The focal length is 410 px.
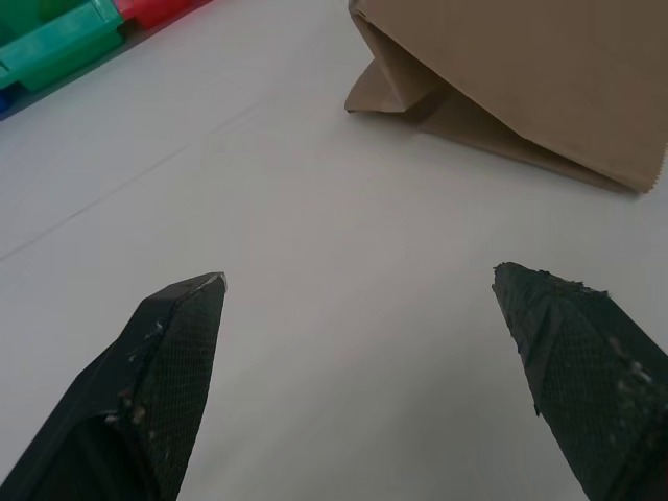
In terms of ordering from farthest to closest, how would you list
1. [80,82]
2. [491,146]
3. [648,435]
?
1. [80,82]
2. [491,146]
3. [648,435]

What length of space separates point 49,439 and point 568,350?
82 mm

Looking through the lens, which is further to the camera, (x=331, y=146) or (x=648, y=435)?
(x=331, y=146)

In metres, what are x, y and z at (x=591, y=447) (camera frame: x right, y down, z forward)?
(0.043, 0.033, 0.068)

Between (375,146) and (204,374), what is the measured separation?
18.3cm

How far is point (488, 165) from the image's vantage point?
0.20 m

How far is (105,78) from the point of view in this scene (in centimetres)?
40.3

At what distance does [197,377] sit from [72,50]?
452 millimetres

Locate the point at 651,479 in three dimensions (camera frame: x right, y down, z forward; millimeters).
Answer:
(46, 33, 59)

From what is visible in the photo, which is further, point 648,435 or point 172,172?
point 172,172

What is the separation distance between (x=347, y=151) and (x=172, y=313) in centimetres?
18.9

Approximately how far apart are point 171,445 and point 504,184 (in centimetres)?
17.9

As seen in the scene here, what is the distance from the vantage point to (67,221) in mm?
279

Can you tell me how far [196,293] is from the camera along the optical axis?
0.08 m

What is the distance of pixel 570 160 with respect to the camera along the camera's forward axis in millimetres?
190

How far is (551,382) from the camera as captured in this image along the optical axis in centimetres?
7.8

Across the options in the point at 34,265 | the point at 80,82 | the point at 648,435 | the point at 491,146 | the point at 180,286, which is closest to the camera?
the point at 648,435

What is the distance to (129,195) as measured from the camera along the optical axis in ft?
0.91

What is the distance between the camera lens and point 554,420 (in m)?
0.08

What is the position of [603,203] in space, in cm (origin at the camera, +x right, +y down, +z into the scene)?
(11.6, -2.1, 17.6)

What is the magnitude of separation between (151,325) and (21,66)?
0.46 metres

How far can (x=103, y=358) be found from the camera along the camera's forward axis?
63mm

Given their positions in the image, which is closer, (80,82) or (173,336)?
(173,336)
